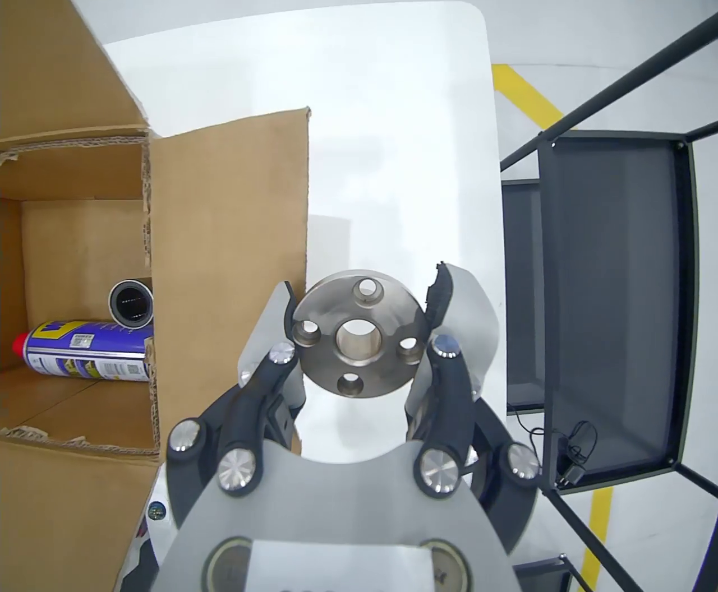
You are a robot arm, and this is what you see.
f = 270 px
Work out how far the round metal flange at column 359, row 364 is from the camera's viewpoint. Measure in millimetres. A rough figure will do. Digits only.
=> 117
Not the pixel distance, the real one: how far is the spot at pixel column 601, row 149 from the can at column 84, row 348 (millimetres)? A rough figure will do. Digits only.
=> 930
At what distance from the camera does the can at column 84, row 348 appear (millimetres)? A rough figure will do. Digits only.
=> 278
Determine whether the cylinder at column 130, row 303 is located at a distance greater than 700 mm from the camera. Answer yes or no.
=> no
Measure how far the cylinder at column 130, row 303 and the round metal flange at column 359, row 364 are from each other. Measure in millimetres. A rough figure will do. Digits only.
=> 281
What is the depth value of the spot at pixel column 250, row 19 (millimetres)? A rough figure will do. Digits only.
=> 311
